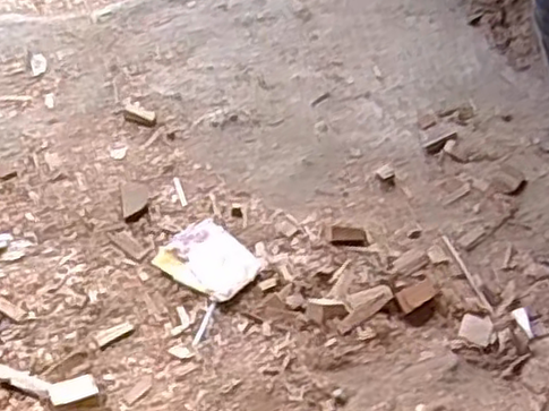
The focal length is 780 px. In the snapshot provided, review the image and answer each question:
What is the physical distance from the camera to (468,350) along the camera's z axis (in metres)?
0.777

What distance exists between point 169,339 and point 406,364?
233 mm

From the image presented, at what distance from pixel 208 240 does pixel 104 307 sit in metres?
0.134

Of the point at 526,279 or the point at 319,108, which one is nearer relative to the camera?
the point at 526,279

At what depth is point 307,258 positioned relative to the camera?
83.1cm

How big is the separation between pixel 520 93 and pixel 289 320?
0.486m

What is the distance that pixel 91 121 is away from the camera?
0.938 m

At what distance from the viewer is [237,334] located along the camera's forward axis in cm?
76.3

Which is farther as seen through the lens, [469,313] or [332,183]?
[332,183]

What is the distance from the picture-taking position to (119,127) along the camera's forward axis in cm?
93.8

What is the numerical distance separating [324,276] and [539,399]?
0.235 m

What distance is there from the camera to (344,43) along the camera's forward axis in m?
1.080

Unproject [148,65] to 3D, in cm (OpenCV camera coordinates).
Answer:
(-16.3, -18.0, 100.8)

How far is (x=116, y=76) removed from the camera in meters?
0.990

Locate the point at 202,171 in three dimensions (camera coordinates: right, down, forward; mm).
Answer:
(-86, -39, 912)

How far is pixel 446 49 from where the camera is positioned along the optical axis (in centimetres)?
110.4

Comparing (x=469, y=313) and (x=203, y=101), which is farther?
(x=203, y=101)

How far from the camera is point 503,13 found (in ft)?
3.813

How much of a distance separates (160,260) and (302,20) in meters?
0.452

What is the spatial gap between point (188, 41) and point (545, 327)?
0.564 m

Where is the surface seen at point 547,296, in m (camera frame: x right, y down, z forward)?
(0.284, 0.096, 0.843)
